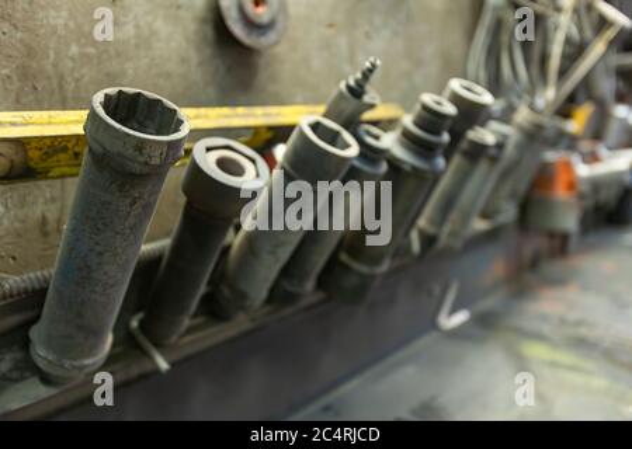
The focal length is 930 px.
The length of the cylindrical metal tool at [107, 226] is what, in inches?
7.7 inches.
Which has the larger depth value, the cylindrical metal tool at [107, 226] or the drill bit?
The drill bit.
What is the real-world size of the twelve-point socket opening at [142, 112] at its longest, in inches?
2.1 inches.
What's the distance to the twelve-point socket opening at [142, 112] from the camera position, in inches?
23.9 inches.
